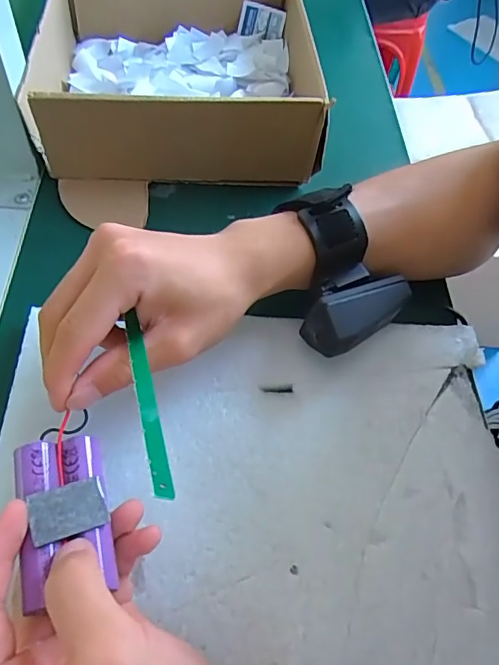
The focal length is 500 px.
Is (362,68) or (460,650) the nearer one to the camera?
(460,650)

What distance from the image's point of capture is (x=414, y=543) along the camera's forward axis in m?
0.256

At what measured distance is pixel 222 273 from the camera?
0.827 ft

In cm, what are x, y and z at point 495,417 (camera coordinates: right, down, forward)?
(16.5, 5.7, 34.4)

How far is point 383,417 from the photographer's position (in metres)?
0.293

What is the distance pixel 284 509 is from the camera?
259 mm

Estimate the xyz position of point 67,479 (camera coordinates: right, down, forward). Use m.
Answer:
(-0.078, 0.063, 0.214)

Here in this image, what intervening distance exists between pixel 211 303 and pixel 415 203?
0.160 meters

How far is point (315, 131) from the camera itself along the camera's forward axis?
0.353 m

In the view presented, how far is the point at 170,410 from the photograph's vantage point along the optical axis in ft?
0.916

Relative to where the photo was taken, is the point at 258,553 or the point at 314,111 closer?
the point at 258,553

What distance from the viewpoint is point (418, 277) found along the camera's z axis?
1.112 feet

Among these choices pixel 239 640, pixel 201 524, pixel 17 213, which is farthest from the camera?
pixel 17 213

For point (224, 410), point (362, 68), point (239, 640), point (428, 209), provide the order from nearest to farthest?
point (239, 640) < point (224, 410) < point (428, 209) < point (362, 68)

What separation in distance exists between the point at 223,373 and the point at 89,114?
0.626 feet

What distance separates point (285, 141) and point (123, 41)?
0.212m

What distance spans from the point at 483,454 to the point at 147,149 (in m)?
0.290

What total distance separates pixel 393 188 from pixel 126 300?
0.641 ft

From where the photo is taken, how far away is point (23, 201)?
0.358 metres

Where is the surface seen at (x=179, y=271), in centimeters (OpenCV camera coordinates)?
(-3.3, -2.8, 22.9)

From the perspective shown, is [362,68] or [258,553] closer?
[258,553]

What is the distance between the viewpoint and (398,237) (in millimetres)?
312

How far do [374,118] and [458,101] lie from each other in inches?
35.27
